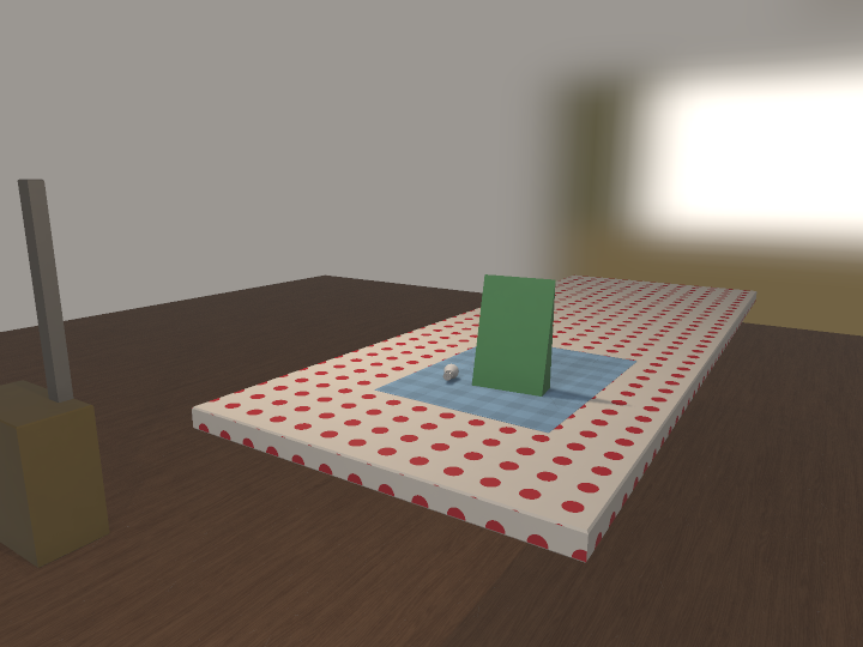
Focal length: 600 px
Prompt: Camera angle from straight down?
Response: 77°

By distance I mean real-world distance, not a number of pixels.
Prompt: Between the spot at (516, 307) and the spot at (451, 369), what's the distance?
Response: 12.7 centimetres

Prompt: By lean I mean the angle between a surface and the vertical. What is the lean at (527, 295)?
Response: 14°

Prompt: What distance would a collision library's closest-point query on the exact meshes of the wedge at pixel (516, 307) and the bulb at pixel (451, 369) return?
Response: 2.7 centimetres

